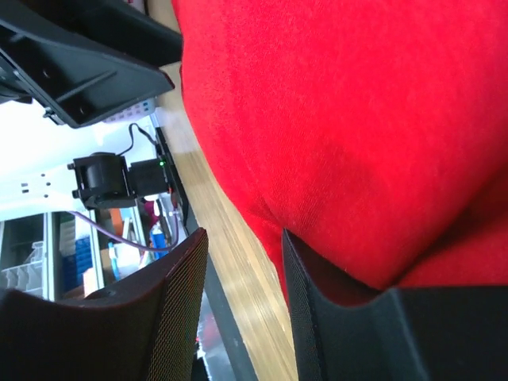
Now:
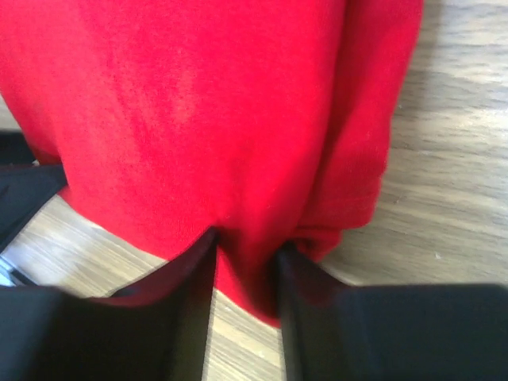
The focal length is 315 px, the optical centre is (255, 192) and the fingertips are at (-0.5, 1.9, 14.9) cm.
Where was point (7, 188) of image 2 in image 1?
[116, 73]
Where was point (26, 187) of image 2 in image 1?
[131, 79]
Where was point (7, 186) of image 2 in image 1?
[116, 71]
